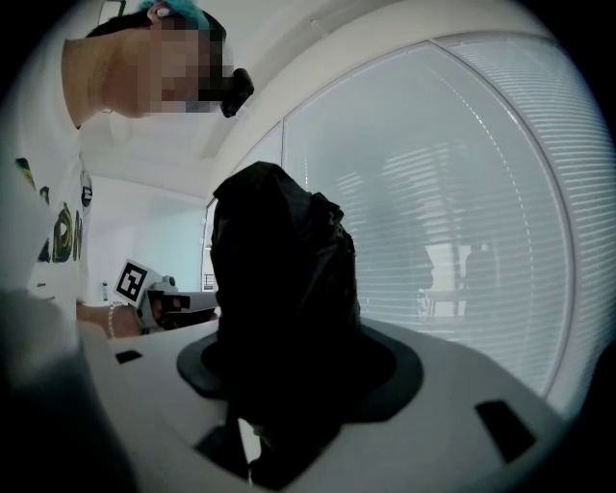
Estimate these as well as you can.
* **depth excess of pixel (x=194, y=142) over pixel (x=254, y=131):** 0.53 m
* **pixel (x=371, y=276) depth estimate:** 0.46 m
* **pixel (x=372, y=291) camera range:** 0.45 m
* **pixel (x=200, y=231) camera distance:** 2.14 m
